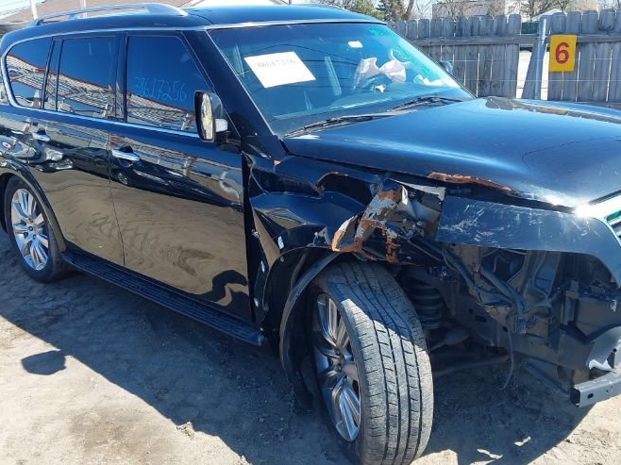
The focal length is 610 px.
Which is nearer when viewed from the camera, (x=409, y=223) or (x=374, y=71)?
(x=409, y=223)

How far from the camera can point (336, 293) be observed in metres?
2.75

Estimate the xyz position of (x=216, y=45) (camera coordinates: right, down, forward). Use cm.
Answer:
(-51, -102, 335)

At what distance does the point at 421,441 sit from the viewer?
108 inches

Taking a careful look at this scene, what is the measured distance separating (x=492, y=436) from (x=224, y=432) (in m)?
1.39

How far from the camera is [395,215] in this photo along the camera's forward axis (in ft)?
8.23

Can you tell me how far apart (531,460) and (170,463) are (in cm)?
175

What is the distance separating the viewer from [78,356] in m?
4.23

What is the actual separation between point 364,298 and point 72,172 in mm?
2705

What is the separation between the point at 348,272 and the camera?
2.81 m

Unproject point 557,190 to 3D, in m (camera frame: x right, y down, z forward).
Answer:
(0.95, -0.16, 2.31)

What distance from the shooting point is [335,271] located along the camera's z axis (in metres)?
2.83

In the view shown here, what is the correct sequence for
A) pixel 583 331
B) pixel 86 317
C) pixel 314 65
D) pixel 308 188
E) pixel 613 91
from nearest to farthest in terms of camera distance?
pixel 583 331 → pixel 308 188 → pixel 314 65 → pixel 86 317 → pixel 613 91

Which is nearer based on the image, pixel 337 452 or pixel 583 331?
pixel 583 331

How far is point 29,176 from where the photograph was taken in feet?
16.6

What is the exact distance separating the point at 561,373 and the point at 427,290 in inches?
26.8

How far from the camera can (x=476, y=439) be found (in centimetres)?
305

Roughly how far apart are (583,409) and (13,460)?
296 centimetres

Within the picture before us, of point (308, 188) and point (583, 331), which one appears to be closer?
point (583, 331)

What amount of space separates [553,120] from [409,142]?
2.78ft

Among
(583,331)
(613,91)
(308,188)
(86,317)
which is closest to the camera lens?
(583,331)

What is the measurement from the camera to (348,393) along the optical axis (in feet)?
9.63

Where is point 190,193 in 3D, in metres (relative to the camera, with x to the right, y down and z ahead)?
(-0.67, -0.22, 3.44)
